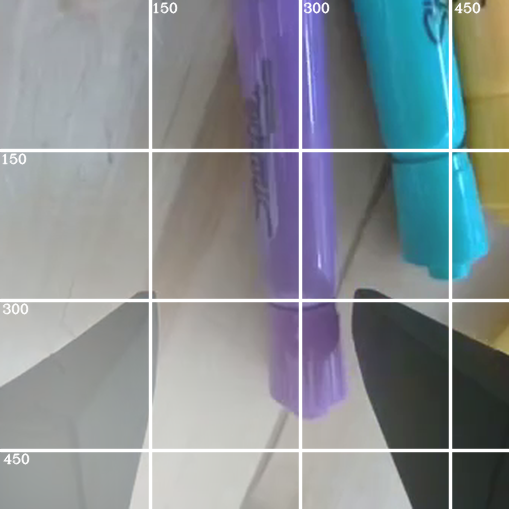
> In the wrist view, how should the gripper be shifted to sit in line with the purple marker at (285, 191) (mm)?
3 right, 29 up
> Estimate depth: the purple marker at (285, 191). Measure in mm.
98
